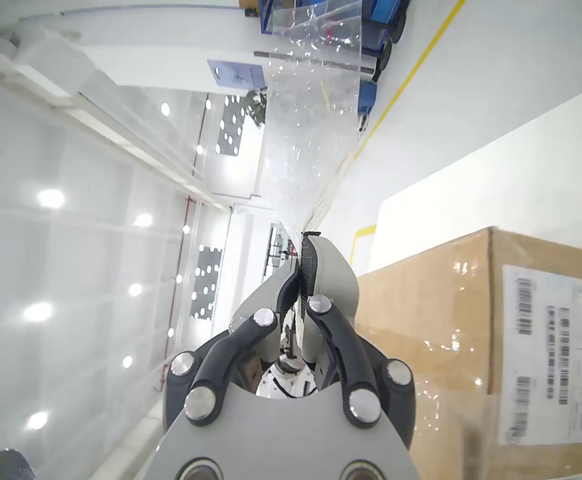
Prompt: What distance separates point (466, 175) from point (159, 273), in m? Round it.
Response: ~5.47m

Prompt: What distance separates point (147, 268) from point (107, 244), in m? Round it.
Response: ~0.99m

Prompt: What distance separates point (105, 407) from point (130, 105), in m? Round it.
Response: ~5.14m

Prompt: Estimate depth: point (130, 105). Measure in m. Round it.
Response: ~3.57m

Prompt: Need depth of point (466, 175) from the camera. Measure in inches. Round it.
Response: ~16in

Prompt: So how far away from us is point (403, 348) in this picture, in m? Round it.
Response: ~0.20m

